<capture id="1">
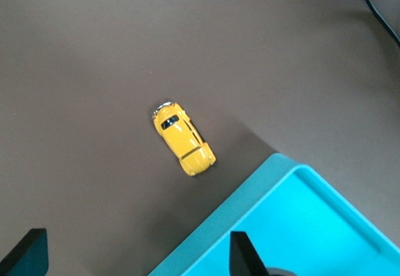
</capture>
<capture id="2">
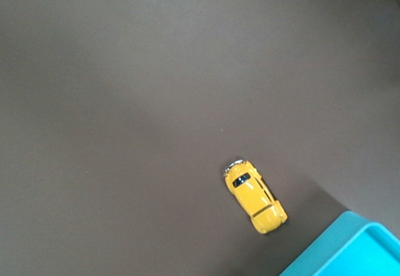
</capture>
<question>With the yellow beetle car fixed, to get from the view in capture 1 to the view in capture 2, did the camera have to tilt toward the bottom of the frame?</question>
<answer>No.</answer>
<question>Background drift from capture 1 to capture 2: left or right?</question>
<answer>Right.</answer>
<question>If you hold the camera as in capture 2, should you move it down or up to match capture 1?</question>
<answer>Down.</answer>
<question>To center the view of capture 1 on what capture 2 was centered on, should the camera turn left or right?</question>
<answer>Left.</answer>
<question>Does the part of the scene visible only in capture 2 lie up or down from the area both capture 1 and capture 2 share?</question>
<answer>Up.</answer>
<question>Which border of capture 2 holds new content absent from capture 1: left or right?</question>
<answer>Left.</answer>
